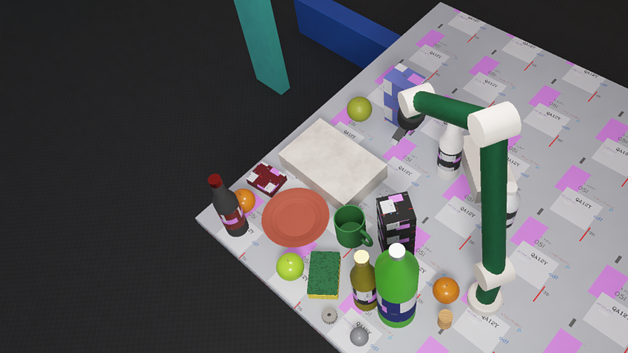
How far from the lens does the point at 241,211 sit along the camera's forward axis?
1.383 m

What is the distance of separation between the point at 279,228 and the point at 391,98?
46.6 centimetres

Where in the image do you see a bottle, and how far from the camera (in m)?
(450, 153), 1.359 m

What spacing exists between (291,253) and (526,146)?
70.5 cm

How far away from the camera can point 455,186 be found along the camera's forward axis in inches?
56.88

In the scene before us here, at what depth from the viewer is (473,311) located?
1248 mm

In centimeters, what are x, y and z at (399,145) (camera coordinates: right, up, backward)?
(23.9, 8.7, -154.1)

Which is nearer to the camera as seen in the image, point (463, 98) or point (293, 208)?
point (293, 208)

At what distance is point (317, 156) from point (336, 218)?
20.2 cm

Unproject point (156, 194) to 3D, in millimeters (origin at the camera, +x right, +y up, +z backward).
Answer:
(-720, -82, -2516)

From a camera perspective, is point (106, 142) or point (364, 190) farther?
point (106, 142)

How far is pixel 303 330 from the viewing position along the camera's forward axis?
2.077 meters

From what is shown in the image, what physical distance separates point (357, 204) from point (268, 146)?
1.217m

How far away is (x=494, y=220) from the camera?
100.8 cm

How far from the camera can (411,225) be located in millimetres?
1202

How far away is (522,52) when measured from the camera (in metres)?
1.679

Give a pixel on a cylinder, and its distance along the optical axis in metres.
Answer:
[445,319], 1.210 metres

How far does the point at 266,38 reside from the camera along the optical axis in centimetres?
245.4
